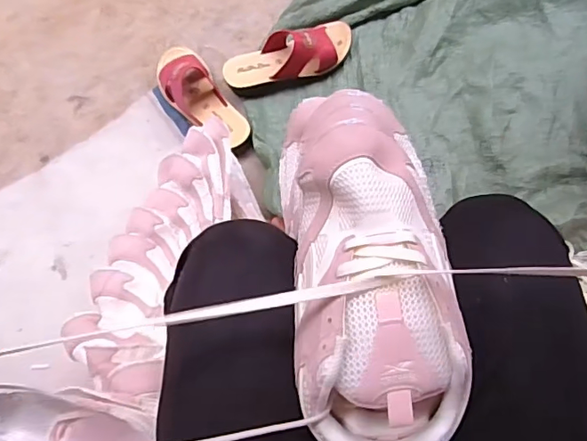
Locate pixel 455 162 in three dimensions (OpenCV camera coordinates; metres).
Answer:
(0.273, -0.097, 0.821)

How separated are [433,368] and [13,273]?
0.76m

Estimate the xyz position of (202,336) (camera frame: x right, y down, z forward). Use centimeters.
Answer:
(-6.1, 8.1, 38.3)

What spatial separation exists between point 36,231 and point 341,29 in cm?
59.7

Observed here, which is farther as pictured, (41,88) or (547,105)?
(41,88)

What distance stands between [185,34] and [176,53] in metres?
0.07

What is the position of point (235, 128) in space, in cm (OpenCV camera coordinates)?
(-8.6, -14.8, 85.5)

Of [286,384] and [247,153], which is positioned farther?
[247,153]

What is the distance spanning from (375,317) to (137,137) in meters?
0.70

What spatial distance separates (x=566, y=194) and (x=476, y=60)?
291mm

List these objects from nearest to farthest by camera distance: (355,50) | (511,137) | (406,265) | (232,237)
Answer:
(406,265)
(232,237)
(511,137)
(355,50)

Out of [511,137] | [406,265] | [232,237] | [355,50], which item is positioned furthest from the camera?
[355,50]

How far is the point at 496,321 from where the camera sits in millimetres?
365

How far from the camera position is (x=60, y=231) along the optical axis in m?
0.90

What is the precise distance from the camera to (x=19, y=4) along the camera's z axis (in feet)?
3.37

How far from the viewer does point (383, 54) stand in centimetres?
89.1

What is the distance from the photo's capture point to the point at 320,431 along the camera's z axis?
348mm

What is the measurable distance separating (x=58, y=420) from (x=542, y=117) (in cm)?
79.9

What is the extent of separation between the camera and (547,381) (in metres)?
0.35

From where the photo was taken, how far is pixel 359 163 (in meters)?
0.36

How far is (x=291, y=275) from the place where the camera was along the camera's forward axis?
0.39 meters

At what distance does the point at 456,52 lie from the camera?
2.878 ft

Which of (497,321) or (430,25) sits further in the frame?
(430,25)
